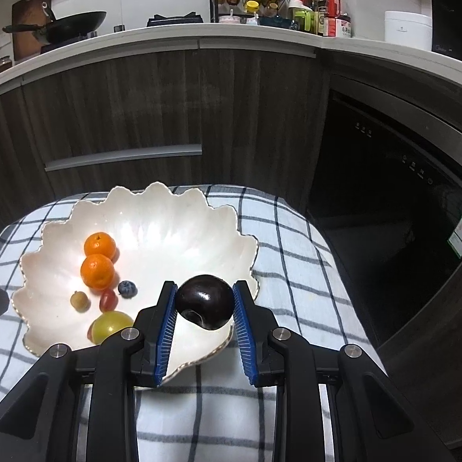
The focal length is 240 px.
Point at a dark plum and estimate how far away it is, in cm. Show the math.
Pixel: (204, 300)
Opposite edges: (194, 323), (217, 277)
Size in the image = sqrt((217 - 194)**2 + (323 - 277)**2) = 51 px
True size ~ 2.4 cm
Depth = focal length * true size / size in the image = 240 * 2.4 / 51 = 11.3 cm
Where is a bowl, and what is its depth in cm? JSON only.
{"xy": [166, 236], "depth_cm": 34.9}
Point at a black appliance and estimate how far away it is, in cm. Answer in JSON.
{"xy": [404, 191], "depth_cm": 37.4}
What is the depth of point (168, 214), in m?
0.350
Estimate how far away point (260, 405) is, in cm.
17.7
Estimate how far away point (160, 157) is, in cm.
77.0
